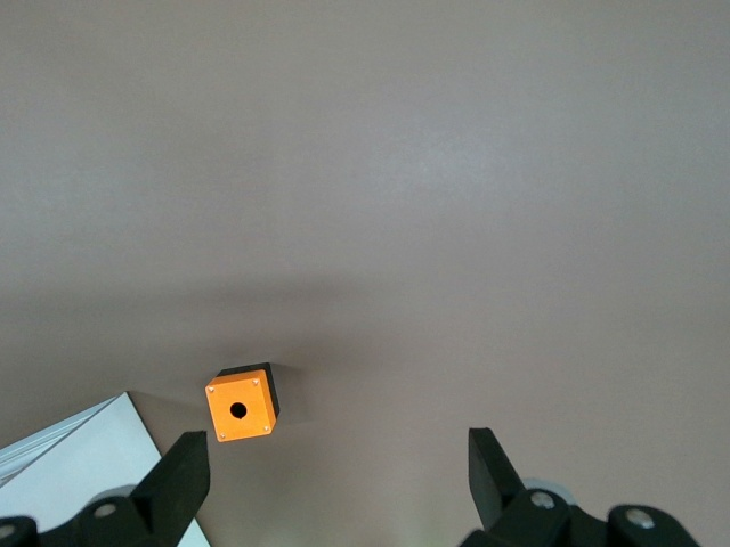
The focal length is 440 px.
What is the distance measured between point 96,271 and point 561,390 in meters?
0.674

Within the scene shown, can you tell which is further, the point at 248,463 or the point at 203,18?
the point at 248,463

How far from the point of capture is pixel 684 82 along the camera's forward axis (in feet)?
1.862

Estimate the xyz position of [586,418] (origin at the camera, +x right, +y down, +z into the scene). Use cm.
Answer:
(31.7, 20.8, 63.5)

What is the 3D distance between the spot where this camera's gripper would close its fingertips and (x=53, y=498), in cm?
45.1

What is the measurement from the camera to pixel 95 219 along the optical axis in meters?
0.593

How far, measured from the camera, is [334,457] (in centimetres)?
64.5

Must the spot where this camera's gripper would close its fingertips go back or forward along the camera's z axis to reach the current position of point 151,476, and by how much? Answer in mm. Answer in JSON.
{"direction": "back", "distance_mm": 45}

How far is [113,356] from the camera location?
62.0 cm

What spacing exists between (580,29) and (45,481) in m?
0.804

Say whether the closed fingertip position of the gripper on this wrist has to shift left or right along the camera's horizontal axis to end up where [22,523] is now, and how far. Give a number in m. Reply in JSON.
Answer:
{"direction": "left", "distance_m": 0.066}

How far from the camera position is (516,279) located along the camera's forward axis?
60.5 cm

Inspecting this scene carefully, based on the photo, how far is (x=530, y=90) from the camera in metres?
0.569

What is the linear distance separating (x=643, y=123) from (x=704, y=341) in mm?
316

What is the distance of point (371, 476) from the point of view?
64.9cm

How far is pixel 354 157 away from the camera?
58.2cm

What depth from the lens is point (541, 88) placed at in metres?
0.569

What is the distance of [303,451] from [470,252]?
37.4cm

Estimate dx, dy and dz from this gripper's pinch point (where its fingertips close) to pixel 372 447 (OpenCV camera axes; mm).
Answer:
(18, 191, 478)

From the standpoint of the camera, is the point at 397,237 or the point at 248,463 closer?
the point at 397,237

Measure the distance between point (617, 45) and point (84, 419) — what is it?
2.693 ft

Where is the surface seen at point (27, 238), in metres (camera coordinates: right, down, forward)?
(-0.463, -0.050, 0.596)

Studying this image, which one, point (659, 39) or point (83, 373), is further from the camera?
point (83, 373)

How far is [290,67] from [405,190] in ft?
0.712

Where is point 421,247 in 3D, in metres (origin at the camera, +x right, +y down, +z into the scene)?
(0.073, -0.037, 0.599)
